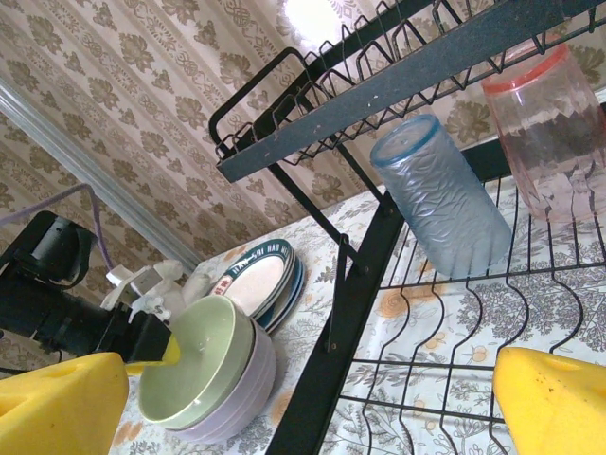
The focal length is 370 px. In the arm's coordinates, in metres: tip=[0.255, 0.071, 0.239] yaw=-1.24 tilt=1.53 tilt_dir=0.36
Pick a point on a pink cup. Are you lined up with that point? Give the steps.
Pink cup: at (547, 134)
Where the gripper would land if lowered vertically: below the picture
Error right in the picture ≈ 0.155 m
Error up in the picture ≈ 0.223 m
Picture right, in the arm's axes = (cos(yaw), sin(yaw)) = (cos(-1.24), sin(-1.24)) = (0.325, -0.946)
Picture up, in the arm's axes = (-sin(yaw), cos(yaw)) = (0.946, 0.325)
Move = error right · picture right + error up · picture up = 0.155 · (0.325, -0.946) + 0.223 · (0.946, 0.325) = (0.261, -0.074) m
Goal = tip + move = (0.255, 0.071) + (0.261, -0.074) = (0.516, -0.003) m
Distance to move = √(0.261² + (-0.074)²) = 0.271 m
Lined up (within 0.02 m)? 0.271 ≥ 0.02, so no
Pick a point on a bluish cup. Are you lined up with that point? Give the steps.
Bluish cup: at (442, 198)
Where the gripper would land if lowered vertically: below the picture
Error right in the picture ≈ 0.062 m
Error up in the picture ≈ 0.231 m
Picture right, in the arm's axes = (cos(yaw), sin(yaw)) = (cos(-1.24), sin(-1.24)) = (0.325, -0.946)
Picture up, in the arm's axes = (-sin(yaw), cos(yaw)) = (0.946, 0.325)
Move = error right · picture right + error up · picture up = 0.062 · (0.325, -0.946) + 0.231 · (0.946, 0.325) = (0.239, 0.016) m
Goal = tip + move = (0.255, 0.071) + (0.239, 0.016) = (0.494, 0.087) m
Distance to move = √(0.239² + 0.016²) = 0.240 m
Lined up (within 0.02 m)? 0.240 ≥ 0.02, so no
